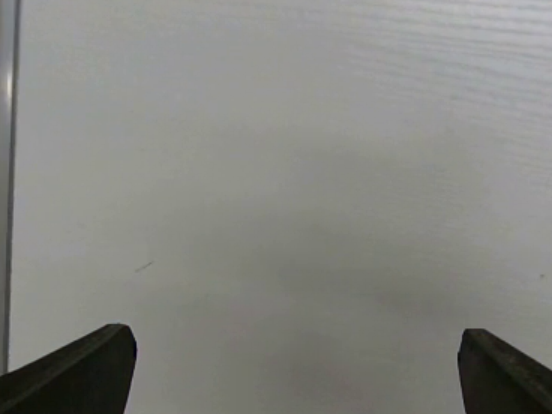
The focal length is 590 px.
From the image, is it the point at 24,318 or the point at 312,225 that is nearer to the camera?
the point at 312,225

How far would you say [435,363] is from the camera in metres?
0.310

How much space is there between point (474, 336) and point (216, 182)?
215mm

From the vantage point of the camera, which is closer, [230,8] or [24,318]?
[230,8]

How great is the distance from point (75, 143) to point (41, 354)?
13.8 centimetres

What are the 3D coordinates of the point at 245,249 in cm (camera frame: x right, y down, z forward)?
(-1.7, 2.4, 33.0)

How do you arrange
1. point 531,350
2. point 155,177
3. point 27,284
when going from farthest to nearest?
point 27,284
point 155,177
point 531,350

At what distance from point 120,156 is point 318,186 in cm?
11.4

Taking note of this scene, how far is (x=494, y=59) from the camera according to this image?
28.3 cm

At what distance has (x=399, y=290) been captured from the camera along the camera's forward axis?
1.017 feet

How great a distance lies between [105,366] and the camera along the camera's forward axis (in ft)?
0.432

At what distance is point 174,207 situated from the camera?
13.26 inches

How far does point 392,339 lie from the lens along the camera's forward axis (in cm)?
31.5

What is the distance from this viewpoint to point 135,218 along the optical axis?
0.344m

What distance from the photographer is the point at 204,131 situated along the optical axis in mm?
326

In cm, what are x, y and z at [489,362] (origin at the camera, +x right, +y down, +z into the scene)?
(4.5, 3.2, 11.8)

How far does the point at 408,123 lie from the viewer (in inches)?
11.72

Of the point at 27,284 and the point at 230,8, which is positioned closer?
the point at 230,8

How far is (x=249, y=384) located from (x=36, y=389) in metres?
0.253

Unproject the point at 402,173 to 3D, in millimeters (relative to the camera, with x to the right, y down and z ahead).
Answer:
(65, -17, 302)

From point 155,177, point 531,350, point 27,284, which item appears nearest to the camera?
point 531,350

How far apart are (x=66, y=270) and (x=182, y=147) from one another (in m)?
0.108

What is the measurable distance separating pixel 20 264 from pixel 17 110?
92 millimetres
